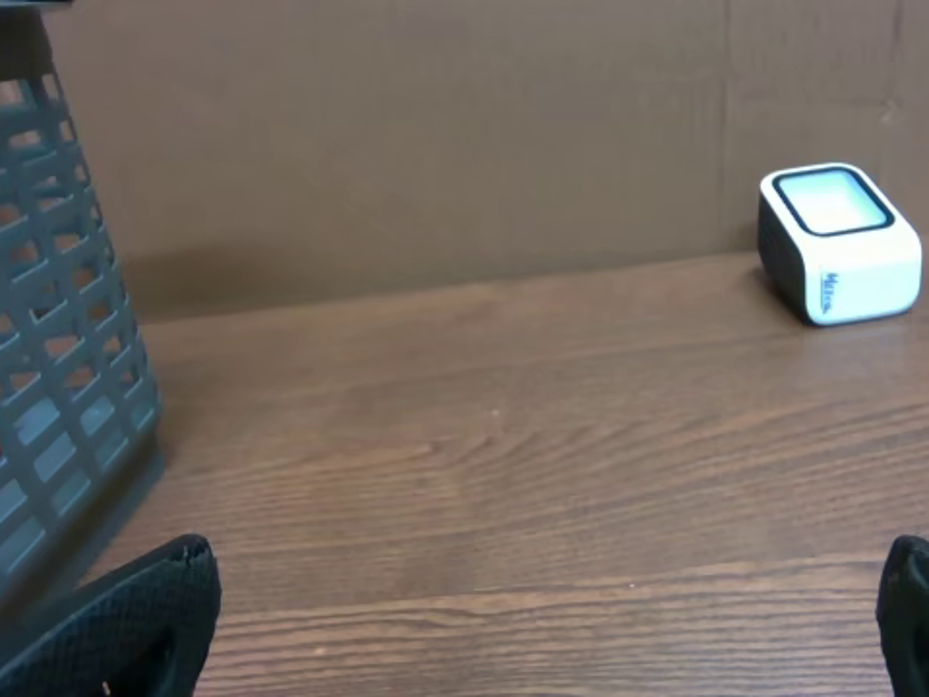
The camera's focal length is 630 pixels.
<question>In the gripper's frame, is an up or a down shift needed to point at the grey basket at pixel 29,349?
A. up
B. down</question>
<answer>B. down</answer>
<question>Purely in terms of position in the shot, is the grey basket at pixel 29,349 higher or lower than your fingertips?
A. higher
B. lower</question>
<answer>A. higher</answer>
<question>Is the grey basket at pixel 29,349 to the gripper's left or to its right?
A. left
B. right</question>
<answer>A. left</answer>
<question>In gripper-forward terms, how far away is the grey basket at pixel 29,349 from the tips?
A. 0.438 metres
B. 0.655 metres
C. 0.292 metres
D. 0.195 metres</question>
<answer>D. 0.195 metres</answer>
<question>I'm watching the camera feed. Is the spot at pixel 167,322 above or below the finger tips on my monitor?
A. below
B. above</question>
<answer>B. above</answer>
